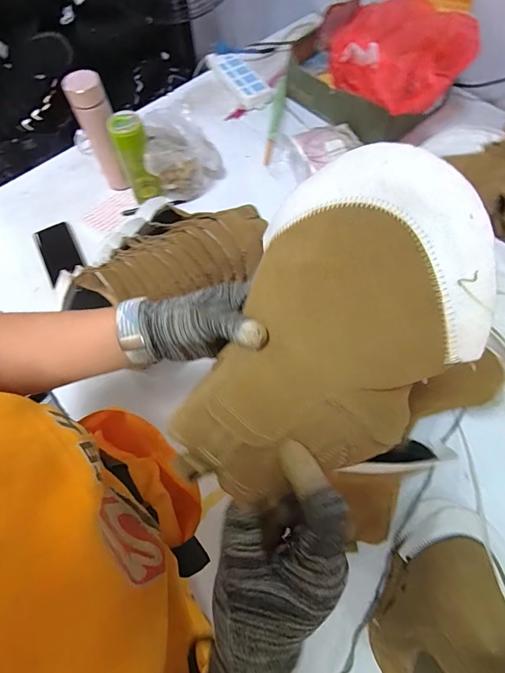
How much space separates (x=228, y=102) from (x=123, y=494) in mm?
1001

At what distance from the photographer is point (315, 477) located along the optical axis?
0.22 metres

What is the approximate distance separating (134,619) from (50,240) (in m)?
0.79

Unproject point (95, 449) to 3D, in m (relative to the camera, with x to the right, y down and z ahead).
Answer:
(-0.131, 0.094, 0.302)

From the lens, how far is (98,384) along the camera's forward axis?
642 mm

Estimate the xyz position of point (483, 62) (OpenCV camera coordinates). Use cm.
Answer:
(111.1, -132.5, 177.3)

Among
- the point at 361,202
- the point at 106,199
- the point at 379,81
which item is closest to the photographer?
the point at 361,202

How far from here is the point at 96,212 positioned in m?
0.83

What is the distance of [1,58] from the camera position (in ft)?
4.57

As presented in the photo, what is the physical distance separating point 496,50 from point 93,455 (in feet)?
8.11

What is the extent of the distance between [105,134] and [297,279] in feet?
2.20

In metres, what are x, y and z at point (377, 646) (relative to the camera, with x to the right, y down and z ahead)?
(0.155, 0.386, 0.472)

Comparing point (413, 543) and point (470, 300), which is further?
point (413, 543)

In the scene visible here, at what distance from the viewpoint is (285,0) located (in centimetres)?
147.3

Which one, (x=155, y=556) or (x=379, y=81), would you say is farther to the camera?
(x=379, y=81)

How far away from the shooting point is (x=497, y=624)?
481mm

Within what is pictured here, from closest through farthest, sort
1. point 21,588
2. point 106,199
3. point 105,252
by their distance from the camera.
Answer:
point 21,588 → point 105,252 → point 106,199

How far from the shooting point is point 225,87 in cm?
98.2

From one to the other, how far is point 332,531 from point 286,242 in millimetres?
199

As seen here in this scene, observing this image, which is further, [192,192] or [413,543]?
[192,192]

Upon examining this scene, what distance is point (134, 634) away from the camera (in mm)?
228

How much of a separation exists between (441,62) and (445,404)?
755mm

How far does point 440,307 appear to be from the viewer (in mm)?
221
